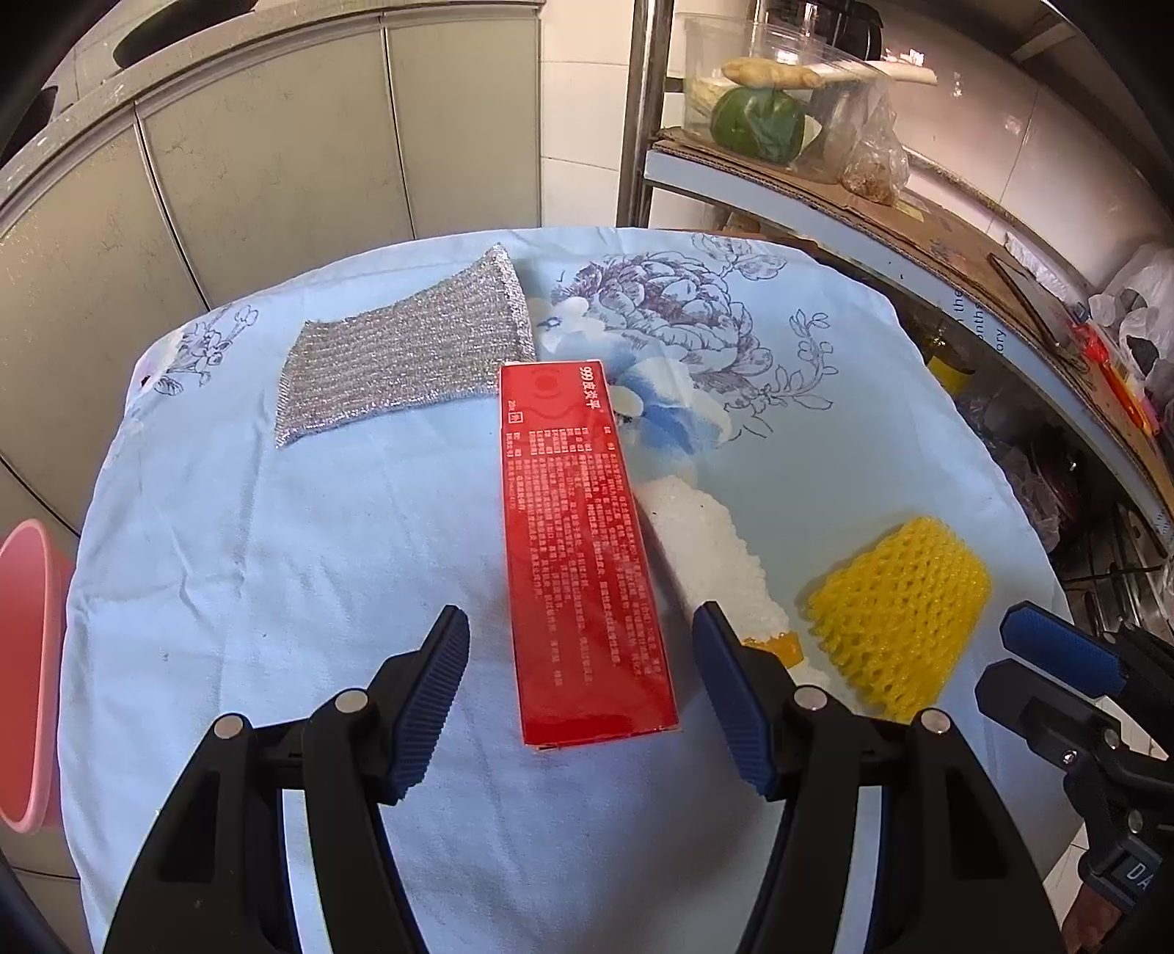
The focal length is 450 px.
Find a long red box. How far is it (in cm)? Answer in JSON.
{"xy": [579, 557], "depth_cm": 12.9}
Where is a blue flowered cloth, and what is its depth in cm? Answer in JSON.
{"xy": [293, 543], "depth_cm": 15.1}
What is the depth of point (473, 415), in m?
0.19
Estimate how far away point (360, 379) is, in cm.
18.6
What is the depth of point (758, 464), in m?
0.18
